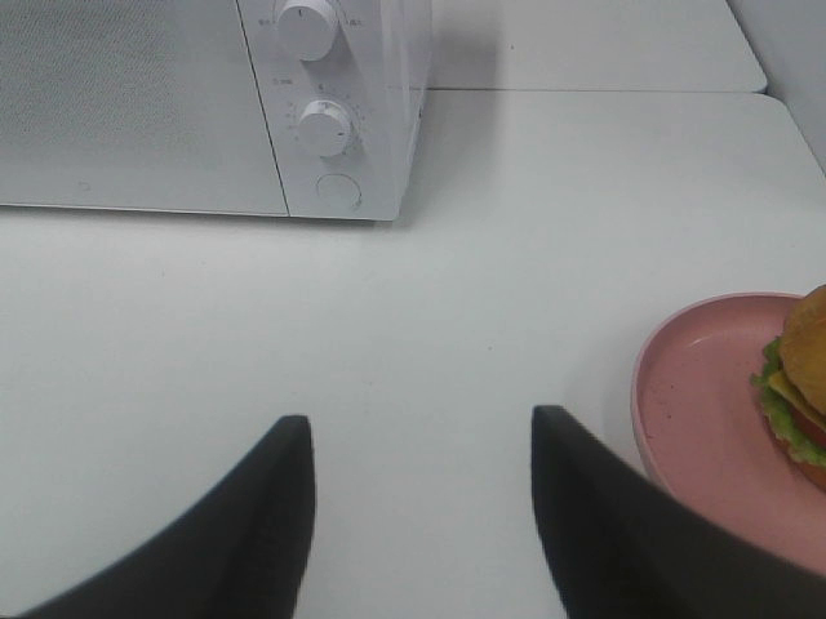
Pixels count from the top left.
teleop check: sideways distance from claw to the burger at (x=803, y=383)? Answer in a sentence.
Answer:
It comes to 21.4 cm right.
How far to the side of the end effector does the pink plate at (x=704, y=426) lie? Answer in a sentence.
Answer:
It comes to 18.3 cm right.
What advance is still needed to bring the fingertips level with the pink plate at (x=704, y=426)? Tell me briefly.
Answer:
About 23.8 cm along the axis.
